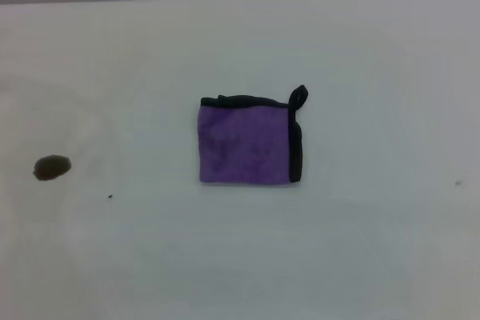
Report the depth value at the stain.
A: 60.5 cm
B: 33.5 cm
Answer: A
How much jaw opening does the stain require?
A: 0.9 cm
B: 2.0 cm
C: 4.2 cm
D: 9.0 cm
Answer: C
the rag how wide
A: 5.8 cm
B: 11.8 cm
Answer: B
